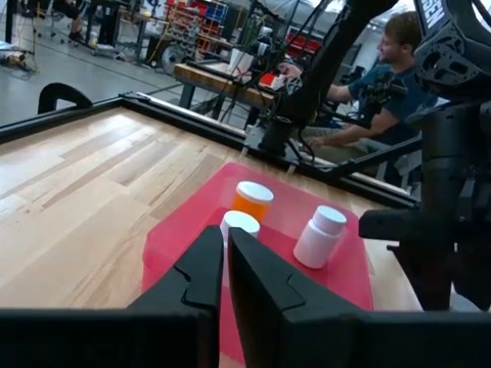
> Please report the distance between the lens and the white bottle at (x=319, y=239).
Approx. 0.388m
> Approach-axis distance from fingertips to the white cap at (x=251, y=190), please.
Approx. 0.273m
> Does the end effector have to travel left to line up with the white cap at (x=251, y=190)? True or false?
False
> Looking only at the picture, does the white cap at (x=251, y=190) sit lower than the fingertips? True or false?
False
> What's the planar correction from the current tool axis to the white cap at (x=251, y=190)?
0.052m right, then 0.083m down
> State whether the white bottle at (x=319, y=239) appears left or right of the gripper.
Right
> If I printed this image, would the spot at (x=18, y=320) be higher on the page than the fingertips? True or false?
False
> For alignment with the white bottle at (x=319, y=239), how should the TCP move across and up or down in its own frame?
0.132m right, then 0.135m down
